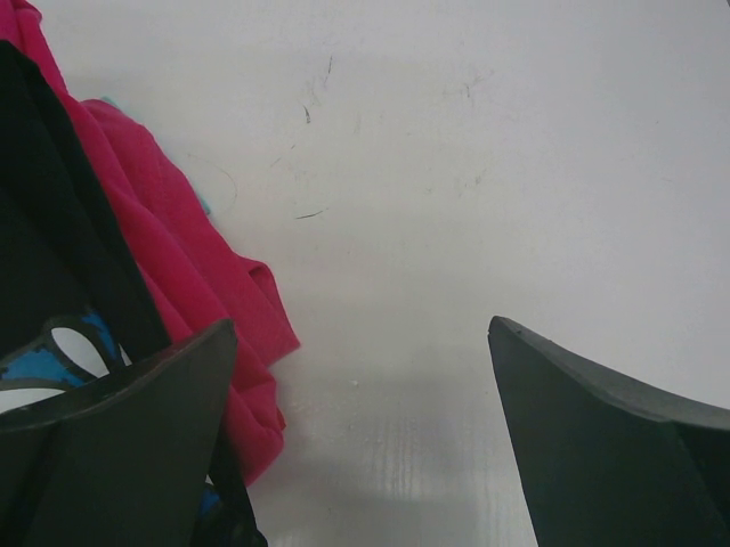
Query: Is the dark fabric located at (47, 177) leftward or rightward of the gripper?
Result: Left, judging by the image.
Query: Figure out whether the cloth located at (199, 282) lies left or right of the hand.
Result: I'm going with left.
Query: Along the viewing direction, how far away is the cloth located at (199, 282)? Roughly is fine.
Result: Around 6 inches.
